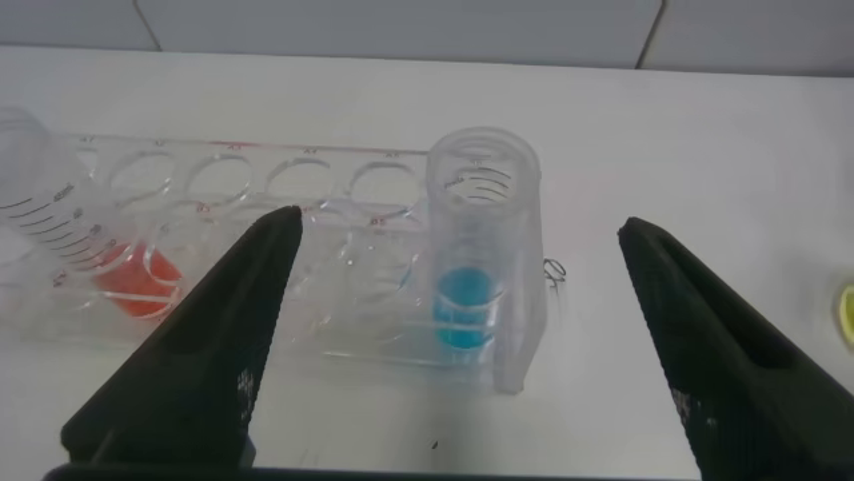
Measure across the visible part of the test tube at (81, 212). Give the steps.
Real size ~ 2.7 cm
Edges: (50, 252), (101, 188)
Size in the image = sqrt((101 - 50)**2 + (252 - 188)**2) = 82 px
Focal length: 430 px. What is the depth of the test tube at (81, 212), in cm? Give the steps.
Distance = focal length * real size / size in the image = 430 * 2.7 / 82 = 14.2 cm
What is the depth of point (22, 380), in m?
0.215
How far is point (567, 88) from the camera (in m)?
0.330
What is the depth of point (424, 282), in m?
0.222
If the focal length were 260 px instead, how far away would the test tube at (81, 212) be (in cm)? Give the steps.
Distance = focal length * real size / size in the image = 260 * 2.7 / 82 = 8.6 cm
